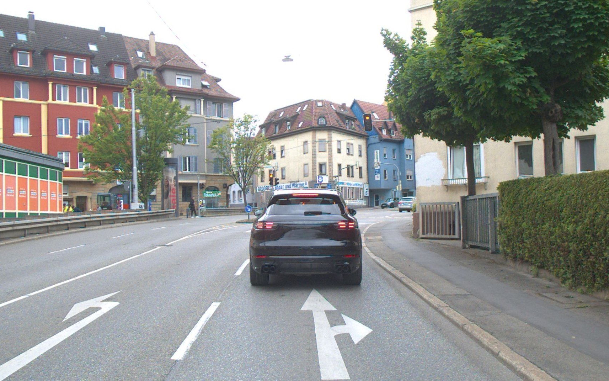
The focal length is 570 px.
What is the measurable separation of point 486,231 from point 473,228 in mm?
1029

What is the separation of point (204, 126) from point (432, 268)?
60257 millimetres

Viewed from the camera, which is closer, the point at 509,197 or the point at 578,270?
the point at 578,270

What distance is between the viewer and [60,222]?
26342mm

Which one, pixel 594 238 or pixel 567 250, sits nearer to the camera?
pixel 594 238

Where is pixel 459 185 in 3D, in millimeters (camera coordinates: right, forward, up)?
(5033, 18684, 145)

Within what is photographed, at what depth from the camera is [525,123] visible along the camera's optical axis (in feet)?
33.2

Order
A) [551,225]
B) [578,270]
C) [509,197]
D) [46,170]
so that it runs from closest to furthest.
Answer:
[578,270] < [551,225] < [509,197] < [46,170]

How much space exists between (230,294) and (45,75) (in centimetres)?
5754

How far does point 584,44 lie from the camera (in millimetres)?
8721

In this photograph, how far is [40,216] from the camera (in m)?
28.7

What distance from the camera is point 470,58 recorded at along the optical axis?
8.69m

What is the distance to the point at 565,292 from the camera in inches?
321

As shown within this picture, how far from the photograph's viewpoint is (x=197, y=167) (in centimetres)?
6798

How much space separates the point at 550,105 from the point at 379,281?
4071 mm

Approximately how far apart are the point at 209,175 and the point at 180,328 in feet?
210

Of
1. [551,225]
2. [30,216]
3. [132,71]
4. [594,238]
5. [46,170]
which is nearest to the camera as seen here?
[594,238]

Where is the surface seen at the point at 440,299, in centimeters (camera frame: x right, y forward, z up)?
(193, 816, -147)

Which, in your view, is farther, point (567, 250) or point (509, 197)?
point (509, 197)

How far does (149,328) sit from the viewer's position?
6798mm

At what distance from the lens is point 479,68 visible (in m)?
8.53

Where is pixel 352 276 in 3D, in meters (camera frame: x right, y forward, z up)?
(0.81, 9.79, -1.40)

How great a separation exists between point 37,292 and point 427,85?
28.9 feet
